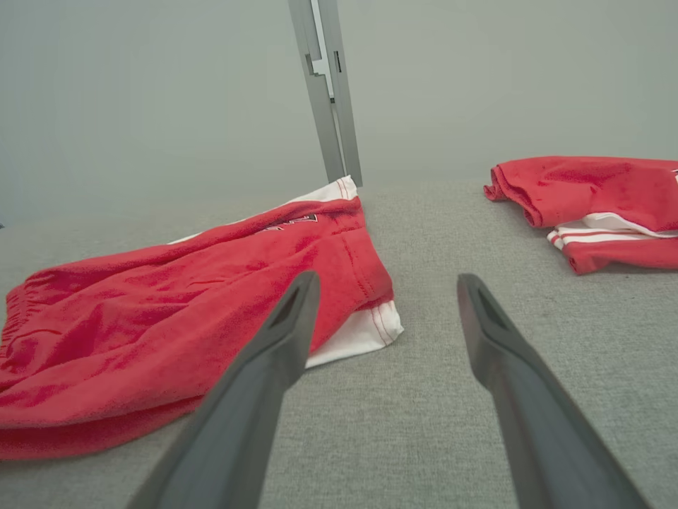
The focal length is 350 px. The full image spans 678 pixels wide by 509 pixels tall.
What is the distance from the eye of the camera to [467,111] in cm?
64.0

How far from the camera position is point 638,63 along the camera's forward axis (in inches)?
21.20

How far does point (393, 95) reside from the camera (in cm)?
65.1

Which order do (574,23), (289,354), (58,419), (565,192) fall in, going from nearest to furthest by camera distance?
(289,354) < (58,419) < (565,192) < (574,23)

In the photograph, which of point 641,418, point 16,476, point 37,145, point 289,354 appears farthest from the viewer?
point 37,145

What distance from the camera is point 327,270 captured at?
0.228 m

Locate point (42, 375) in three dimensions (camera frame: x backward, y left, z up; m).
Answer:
(-0.216, 0.173, -0.071)

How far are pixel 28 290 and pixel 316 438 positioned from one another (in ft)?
0.896

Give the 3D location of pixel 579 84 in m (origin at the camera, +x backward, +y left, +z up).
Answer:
(-0.576, -0.427, 0.304)

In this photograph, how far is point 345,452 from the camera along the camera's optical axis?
0.176 meters

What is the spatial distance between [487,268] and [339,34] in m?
0.541

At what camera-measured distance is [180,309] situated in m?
0.224

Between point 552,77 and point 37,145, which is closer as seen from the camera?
point 552,77

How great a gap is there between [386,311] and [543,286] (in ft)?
0.383

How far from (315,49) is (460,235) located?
50.4 cm

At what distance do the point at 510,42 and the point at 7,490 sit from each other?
2.540 ft

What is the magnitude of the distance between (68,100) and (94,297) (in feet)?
2.390

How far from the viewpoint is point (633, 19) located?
1.662ft

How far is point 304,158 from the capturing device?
2.485 feet

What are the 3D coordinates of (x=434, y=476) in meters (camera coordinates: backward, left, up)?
(-0.159, -0.045, -0.104)

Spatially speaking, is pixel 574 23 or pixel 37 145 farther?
pixel 37 145

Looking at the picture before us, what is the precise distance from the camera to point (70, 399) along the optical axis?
19.0 centimetres

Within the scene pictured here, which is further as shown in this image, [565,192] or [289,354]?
[565,192]
